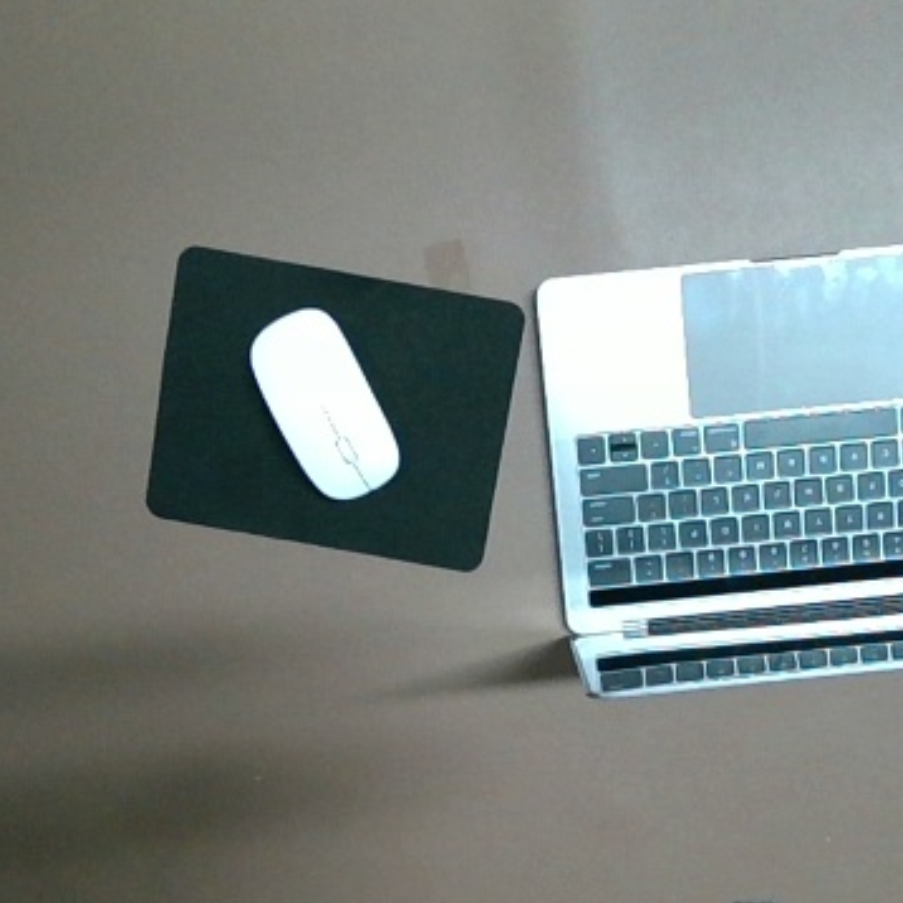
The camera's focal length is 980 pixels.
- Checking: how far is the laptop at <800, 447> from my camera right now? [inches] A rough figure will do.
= 23
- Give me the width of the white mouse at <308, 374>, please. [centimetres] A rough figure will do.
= 6
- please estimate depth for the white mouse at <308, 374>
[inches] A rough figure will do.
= 22
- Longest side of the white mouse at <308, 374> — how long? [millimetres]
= 112
